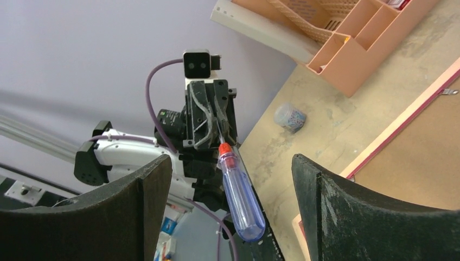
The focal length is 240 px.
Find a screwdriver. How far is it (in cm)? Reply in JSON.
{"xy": [248, 218], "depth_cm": 14.8}
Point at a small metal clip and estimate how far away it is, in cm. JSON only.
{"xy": [447, 92], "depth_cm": 30.4}
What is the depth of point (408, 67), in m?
0.389
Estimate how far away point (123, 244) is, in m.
0.084
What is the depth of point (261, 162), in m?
0.650
